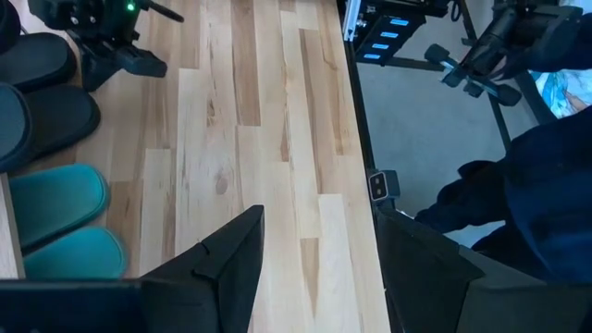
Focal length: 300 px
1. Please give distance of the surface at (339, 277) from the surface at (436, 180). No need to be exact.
Approx. 132 centimeters.
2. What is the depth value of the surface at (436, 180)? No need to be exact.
Approx. 160 centimeters.
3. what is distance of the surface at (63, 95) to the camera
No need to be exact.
Approx. 41 centimeters.
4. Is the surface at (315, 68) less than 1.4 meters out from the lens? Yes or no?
Yes.
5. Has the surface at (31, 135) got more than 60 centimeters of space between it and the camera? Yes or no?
No.
